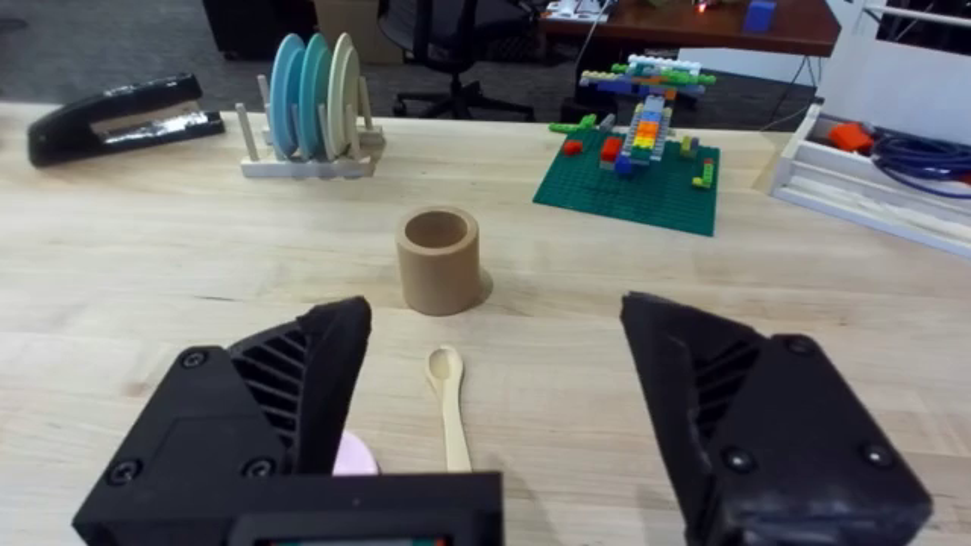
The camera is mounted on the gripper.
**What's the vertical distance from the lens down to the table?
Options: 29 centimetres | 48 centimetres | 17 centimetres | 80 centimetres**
29 centimetres

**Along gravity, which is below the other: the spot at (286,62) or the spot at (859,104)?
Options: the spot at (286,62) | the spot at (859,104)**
the spot at (859,104)

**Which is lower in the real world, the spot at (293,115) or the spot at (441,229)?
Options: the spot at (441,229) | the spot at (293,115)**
the spot at (441,229)

